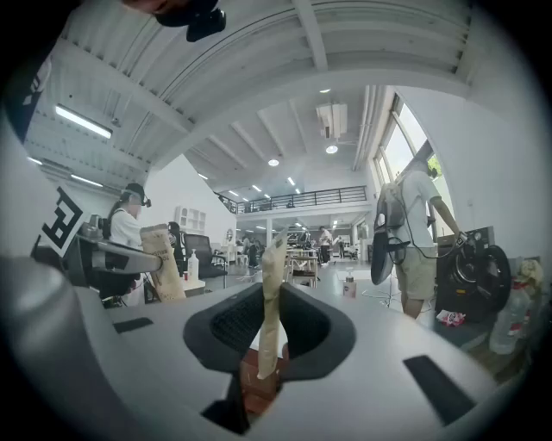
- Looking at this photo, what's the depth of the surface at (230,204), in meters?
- about 7.900 meters
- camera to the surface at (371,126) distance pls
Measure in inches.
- about 126.3 inches
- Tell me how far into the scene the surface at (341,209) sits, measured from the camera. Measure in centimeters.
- about 563.8 centimeters
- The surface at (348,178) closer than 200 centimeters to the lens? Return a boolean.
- false
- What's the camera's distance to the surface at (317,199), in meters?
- about 6.329 meters
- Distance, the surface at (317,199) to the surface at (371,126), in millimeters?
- about 3916 millimeters
